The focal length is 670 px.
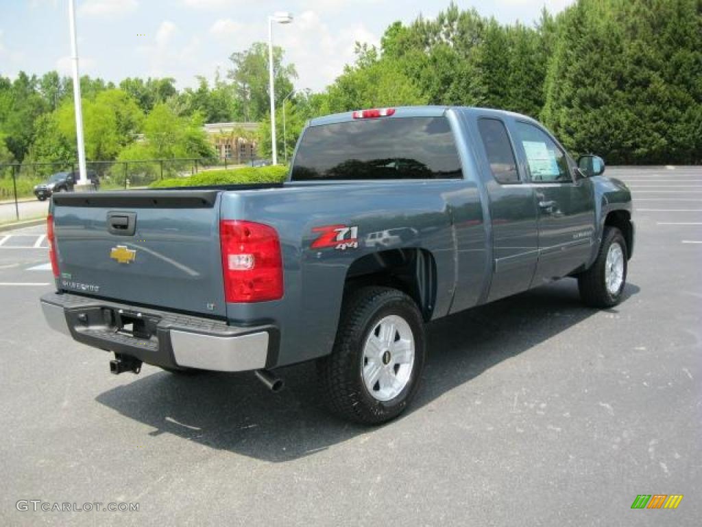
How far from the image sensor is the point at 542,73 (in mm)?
54094

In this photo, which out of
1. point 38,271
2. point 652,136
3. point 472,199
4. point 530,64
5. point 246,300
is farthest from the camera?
point 530,64

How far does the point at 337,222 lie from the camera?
12.0 ft

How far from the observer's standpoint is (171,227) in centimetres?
349

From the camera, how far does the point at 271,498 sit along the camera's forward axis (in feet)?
10.5

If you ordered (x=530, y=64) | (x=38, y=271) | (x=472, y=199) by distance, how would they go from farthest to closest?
(x=530, y=64)
(x=38, y=271)
(x=472, y=199)

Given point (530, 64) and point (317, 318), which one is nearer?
point (317, 318)

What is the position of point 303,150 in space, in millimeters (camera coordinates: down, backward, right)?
(-952, -5695, -402)

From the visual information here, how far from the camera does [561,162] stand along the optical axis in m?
6.04

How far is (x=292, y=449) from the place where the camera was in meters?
3.76

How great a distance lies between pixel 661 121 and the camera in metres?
39.9

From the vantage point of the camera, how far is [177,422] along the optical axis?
165 inches

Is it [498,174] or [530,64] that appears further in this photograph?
[530,64]

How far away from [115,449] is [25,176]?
2739cm

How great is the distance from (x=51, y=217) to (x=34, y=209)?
2256cm

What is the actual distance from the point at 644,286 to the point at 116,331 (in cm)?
629

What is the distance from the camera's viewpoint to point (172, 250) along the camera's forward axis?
351 cm

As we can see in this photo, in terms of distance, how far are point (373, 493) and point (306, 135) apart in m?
3.32

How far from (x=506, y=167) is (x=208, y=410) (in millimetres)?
2843

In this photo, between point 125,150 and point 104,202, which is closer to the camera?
point 104,202

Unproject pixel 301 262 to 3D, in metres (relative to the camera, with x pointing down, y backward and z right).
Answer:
(-0.01, -3.46, -0.25)

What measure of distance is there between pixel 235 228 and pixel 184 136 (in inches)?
1601

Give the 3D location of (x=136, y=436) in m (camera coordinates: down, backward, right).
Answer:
(1.02, -4.00, -1.27)
